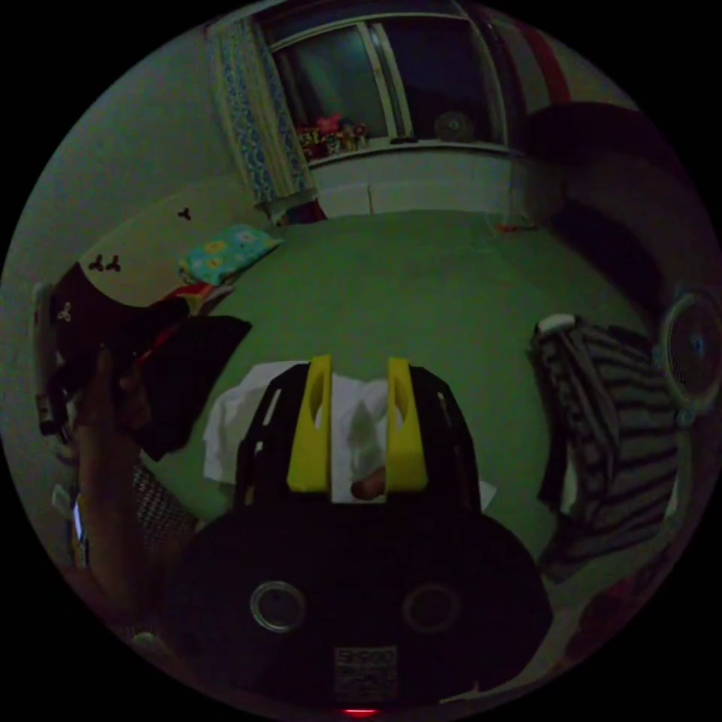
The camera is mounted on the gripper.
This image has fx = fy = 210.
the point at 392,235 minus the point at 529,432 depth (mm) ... 697
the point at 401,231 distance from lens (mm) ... 1047
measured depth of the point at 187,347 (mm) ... 557
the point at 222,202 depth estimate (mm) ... 1191
